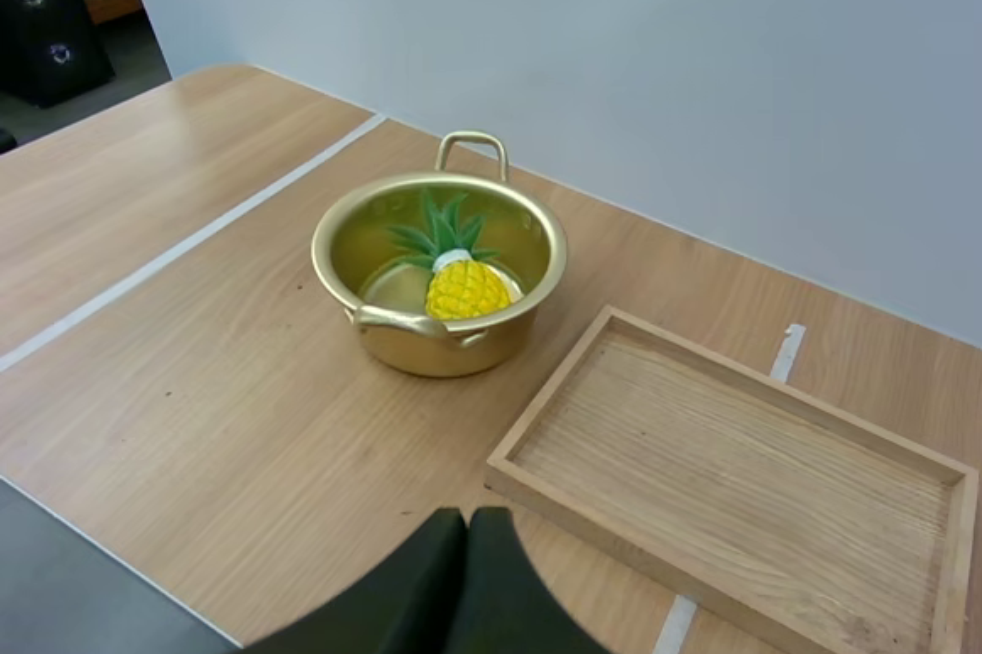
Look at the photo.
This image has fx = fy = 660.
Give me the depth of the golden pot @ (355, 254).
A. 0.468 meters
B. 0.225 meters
A
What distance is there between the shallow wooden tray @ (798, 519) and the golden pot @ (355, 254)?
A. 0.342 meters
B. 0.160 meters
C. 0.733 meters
A
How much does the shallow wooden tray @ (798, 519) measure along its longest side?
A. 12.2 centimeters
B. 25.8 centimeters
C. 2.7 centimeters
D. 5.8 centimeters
B
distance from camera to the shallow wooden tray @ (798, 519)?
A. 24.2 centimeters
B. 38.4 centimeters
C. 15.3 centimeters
B
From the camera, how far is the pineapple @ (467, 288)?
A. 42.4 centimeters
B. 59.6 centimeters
A
